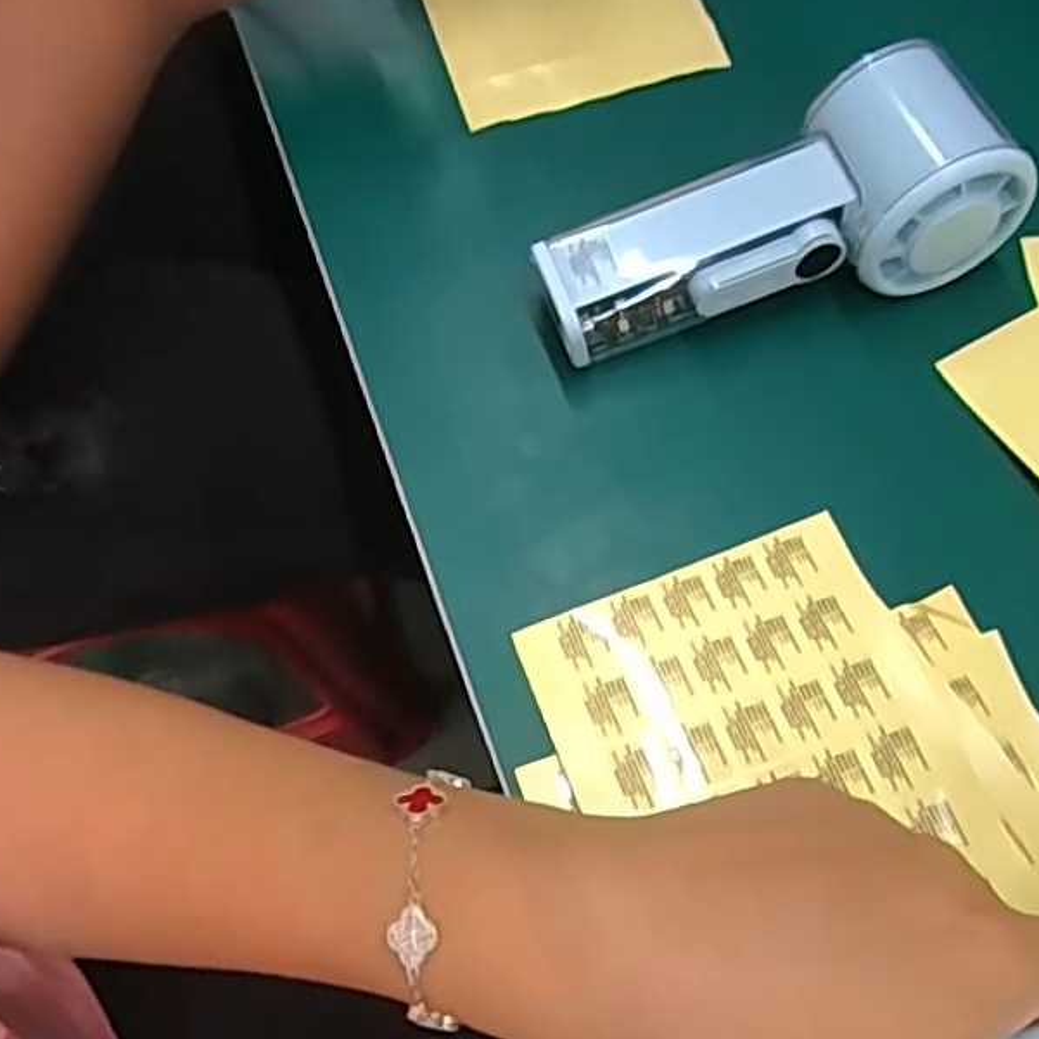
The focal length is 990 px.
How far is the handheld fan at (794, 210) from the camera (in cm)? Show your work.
Edges: (571, 366), (997, 121)
Physical size ~ 15.7 cm
Size in the image = sqrt((997 - 571)**2 + (366 - 121)**2) = 491 px
Depth = focal length * physical size / size in the image = 990 * 15.7 / 491 = 31.7 cm
